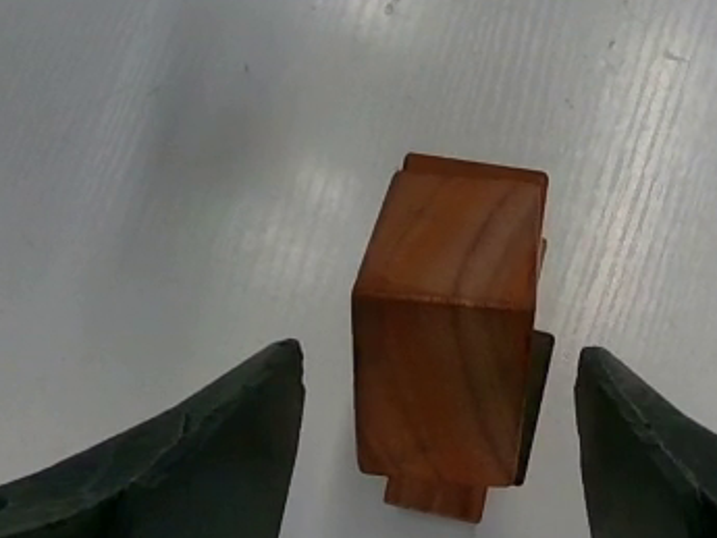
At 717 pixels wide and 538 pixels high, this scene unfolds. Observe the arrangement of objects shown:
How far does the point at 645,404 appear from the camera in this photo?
108 millimetres

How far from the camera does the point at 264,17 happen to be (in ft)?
0.959

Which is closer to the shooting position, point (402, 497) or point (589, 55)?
point (402, 497)

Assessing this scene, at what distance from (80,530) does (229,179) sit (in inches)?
8.61

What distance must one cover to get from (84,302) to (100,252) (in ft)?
0.057

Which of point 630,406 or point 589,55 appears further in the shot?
point 589,55

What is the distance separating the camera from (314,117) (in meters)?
0.283

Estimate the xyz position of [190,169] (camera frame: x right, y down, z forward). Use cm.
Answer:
(-5.6, -3.4, 28.7)

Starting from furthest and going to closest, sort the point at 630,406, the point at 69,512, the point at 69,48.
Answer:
the point at 69,48, the point at 630,406, the point at 69,512

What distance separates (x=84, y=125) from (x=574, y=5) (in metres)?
0.175

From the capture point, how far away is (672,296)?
25.2 cm

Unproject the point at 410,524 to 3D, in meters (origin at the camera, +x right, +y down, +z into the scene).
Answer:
(0.016, 0.079, 0.254)

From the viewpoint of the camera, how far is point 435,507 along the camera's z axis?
0.240 meters

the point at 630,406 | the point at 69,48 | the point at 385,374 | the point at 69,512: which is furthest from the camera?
the point at 69,48

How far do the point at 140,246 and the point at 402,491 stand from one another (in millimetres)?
120

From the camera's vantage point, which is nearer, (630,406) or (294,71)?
(630,406)

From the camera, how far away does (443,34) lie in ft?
0.919

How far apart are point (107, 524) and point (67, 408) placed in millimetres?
216

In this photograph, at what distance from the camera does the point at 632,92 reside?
266 millimetres

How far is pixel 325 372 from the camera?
26.7 centimetres

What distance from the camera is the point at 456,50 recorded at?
0.913 feet

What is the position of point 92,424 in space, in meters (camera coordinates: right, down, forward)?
(-0.085, 0.050, 0.276)

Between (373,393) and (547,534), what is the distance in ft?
0.430
